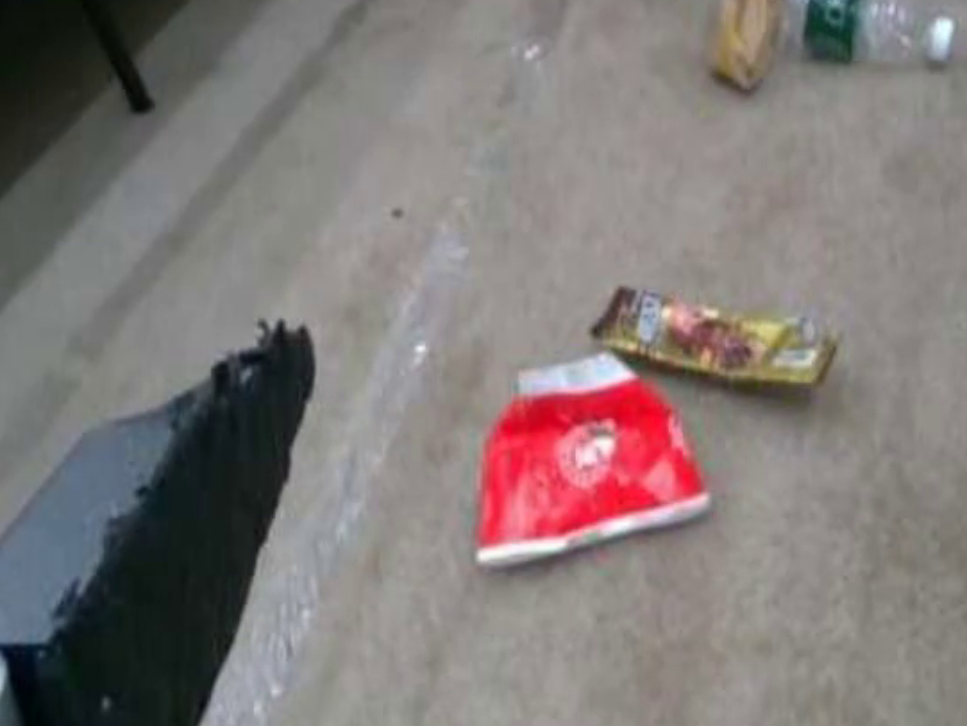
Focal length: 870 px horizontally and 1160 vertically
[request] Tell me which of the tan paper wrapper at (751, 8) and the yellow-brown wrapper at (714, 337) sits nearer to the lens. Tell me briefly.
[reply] The yellow-brown wrapper, I think.
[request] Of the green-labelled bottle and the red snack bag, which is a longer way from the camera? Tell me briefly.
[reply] The green-labelled bottle, it's more distant.
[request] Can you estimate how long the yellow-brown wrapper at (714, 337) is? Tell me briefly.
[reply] 20 centimetres, roughly.
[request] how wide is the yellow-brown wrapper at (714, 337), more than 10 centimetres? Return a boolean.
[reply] false
